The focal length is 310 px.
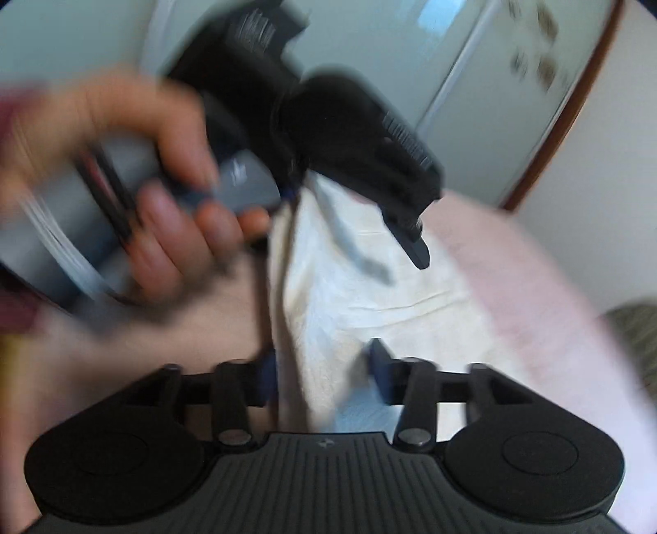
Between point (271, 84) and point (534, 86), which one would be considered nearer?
point (271, 84)

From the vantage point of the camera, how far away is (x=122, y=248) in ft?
0.336

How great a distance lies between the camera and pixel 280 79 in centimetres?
12.4

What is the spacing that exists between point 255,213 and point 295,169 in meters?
0.033

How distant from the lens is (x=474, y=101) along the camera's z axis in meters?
0.901

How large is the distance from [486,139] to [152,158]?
4.418 feet

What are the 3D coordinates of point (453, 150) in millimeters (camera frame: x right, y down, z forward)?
(491, -513, 1065)

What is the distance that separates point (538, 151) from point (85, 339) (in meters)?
1.834

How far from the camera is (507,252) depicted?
487 millimetres

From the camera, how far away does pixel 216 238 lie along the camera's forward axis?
0.425 ft

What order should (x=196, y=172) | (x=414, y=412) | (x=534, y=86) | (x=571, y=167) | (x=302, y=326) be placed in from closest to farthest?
(x=414, y=412)
(x=196, y=172)
(x=302, y=326)
(x=534, y=86)
(x=571, y=167)

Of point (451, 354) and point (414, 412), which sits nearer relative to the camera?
point (414, 412)

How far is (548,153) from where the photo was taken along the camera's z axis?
1.208 m

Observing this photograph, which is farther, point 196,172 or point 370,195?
point 370,195

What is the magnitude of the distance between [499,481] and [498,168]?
5.210 ft

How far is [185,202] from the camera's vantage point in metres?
0.118

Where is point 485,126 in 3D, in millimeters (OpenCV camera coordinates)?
(639, -628, 1026)

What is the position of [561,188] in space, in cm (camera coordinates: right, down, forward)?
(119.5, -46.9, 118.9)

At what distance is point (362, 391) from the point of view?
0.487ft

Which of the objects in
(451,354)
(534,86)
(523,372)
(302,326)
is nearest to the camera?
(302,326)

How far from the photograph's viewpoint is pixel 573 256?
3.823 ft

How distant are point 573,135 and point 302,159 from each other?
1723 mm

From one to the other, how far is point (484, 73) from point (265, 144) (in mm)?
1108
